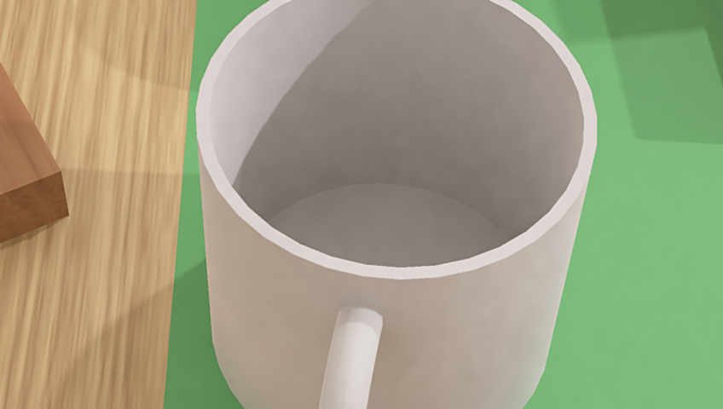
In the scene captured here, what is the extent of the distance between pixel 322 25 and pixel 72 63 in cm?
11.6

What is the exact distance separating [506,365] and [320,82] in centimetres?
8.9

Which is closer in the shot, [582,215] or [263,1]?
[582,215]

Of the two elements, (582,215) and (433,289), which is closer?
(433,289)

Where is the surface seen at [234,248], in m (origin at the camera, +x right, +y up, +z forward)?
(-0.029, -0.010, 0.372)

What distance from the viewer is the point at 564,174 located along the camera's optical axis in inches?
15.86

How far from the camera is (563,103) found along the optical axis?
39.5cm

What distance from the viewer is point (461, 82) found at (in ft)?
1.399

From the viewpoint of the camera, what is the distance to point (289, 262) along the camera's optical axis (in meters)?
0.356

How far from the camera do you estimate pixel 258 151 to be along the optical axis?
431 mm

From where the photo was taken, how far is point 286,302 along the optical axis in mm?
370

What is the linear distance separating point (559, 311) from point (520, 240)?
9.7 cm

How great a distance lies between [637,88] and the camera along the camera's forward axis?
1.633 feet

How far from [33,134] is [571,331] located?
0.512 feet

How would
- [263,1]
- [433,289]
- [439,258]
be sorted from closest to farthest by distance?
[433,289] < [439,258] < [263,1]

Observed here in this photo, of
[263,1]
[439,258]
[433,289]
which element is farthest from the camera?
[263,1]

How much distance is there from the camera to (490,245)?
1.497 feet

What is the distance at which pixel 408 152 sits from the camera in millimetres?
456

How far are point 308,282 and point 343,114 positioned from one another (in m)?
0.092

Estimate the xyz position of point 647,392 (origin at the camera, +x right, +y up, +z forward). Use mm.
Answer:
(75, -49, 435)

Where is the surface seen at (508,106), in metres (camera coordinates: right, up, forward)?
(0.037, 0.025, 0.421)
